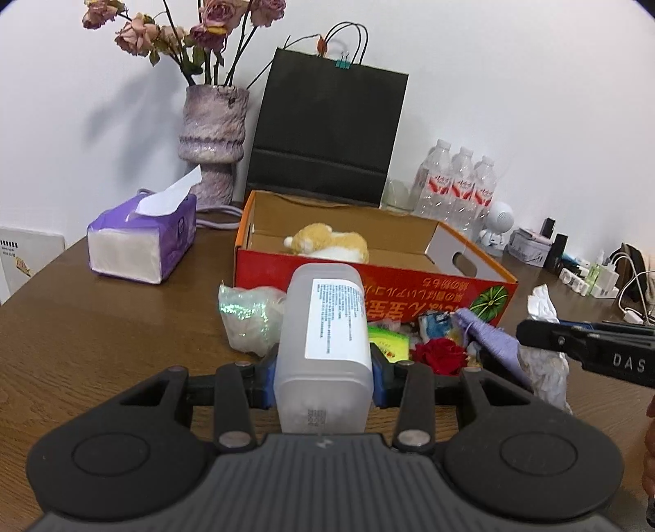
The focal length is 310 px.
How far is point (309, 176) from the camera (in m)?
0.532
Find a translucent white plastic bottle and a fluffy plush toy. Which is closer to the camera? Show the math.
Translucent white plastic bottle: at (435, 172), depth ≈ 60.1 cm
Fluffy plush toy: at (317, 241), depth ≈ 37.1 cm
Comparison: 37.1 < 60.1
Closer to the camera: fluffy plush toy
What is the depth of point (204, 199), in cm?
53.4
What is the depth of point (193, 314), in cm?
27.1
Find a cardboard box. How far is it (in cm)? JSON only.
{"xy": [396, 272], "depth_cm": 27.9}
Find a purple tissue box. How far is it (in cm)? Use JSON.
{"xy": [133, 246], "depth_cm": 27.0}
